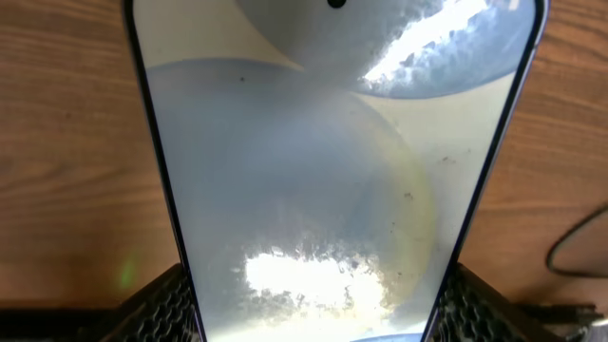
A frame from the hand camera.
**Tell me how far it is between the spot at pixel <568, 277> and the spot at pixel <136, 33>. Use mm.**
Around 514 millimeters

**Is the spot at pixel <370, 314> nearer the camera than the spot at pixel <66, 175>, or is it the reverse?**
The spot at pixel <370, 314>

**Give me the depth of the spot at pixel <281, 213>. Use mm.**
Around 81 millimeters

